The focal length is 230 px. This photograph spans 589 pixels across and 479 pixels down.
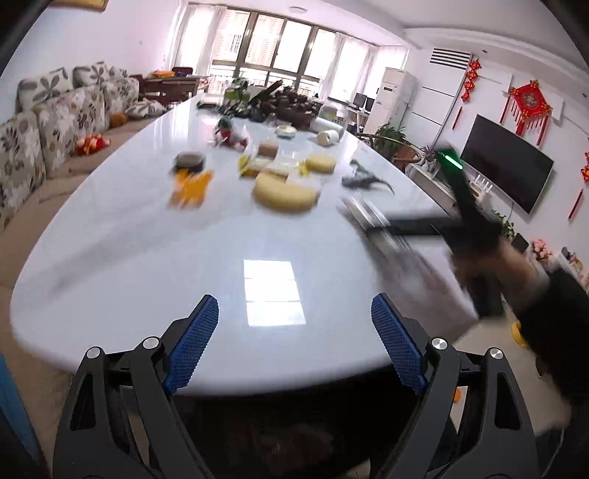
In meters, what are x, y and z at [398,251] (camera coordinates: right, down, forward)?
(0.143, 0.015, 0.291)

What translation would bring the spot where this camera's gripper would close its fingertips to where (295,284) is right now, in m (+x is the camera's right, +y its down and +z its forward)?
(0.001, 0.005, 0.071)

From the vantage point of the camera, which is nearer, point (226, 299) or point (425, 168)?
point (226, 299)

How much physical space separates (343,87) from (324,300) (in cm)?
504.5

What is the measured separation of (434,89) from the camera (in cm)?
232.2

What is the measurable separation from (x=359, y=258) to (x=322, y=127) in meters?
0.60

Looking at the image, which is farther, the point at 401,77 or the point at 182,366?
the point at 401,77

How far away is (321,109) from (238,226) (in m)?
0.75

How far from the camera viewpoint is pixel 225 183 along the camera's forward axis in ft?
0.99

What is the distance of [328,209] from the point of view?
0.32 meters

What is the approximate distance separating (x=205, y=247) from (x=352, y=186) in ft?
1.02

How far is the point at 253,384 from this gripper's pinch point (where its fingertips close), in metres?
0.07

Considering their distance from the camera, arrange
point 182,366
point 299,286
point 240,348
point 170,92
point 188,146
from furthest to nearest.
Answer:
point 170,92, point 188,146, point 299,286, point 240,348, point 182,366

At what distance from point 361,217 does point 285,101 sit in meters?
0.55

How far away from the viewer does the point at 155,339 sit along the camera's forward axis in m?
0.07

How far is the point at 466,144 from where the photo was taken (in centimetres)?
200.7

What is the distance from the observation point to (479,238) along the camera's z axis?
0.16m

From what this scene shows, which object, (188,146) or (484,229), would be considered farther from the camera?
(188,146)

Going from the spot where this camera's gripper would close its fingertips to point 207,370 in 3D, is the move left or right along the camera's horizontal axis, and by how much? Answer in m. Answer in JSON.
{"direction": "left", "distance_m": 0.057}

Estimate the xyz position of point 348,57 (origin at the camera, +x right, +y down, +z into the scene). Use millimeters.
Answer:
(1085, -3732, 3427)

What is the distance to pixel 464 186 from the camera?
16.6 centimetres

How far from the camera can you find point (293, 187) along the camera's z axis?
0.31m

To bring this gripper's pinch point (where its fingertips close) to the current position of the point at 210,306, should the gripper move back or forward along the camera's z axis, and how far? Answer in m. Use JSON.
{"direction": "back", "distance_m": 0.027}

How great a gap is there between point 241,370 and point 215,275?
85 mm

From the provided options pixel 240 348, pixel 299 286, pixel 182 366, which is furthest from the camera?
pixel 299 286

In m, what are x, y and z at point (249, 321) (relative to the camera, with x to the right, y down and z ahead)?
(-0.034, 0.061, 0.162)

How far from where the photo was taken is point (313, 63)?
141.82 inches
